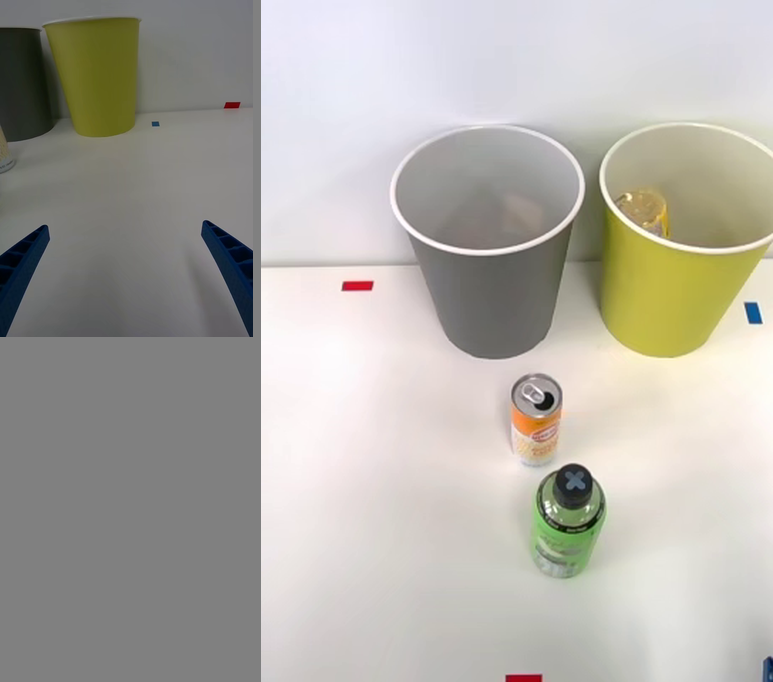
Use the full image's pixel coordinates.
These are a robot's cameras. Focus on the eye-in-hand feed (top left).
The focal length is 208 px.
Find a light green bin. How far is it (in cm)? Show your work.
Pixel: (97, 73)
Opposite edges: (90, 136), (91, 17)
Span in pixels = √((91 - 90)² + (136 - 17)²) = 119 px
Physical span ≈ 23.1 cm
Distance from the camera = focal length × physical span / span in pixels = 208 × 23.1 / 119 = 40.4 cm
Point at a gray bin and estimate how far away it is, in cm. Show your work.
Pixel: (20, 84)
Opposite edges: (26, 28), (26, 139)
Span in pixels = 139 - 28 = 111 px
Physical span ≈ 23.6 cm
Distance from the camera = focal length × physical span / span in pixels = 208 × 23.6 / 111 = 44.2 cm
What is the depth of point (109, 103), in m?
0.449
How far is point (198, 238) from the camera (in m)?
0.224
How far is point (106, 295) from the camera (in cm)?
17.8
